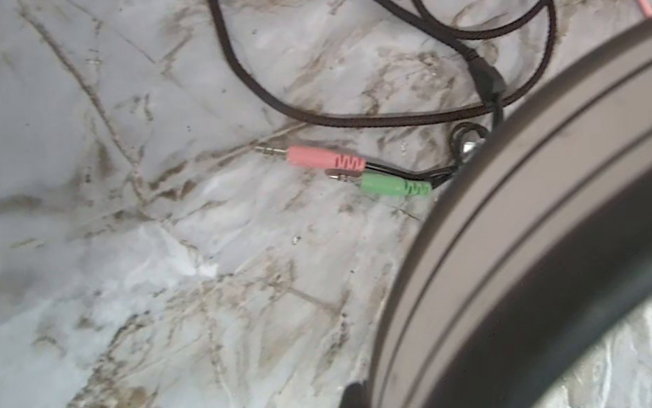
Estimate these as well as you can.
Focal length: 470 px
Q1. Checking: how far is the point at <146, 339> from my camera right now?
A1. 20.3 cm

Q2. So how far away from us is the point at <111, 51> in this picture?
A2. 20.4 cm

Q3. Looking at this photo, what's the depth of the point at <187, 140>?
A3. 20.7 cm

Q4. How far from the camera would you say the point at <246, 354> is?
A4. 20.9 cm

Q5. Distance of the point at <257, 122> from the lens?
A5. 21.2 cm

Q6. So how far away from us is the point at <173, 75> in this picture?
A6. 20.7 cm

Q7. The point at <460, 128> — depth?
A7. 22.6 cm

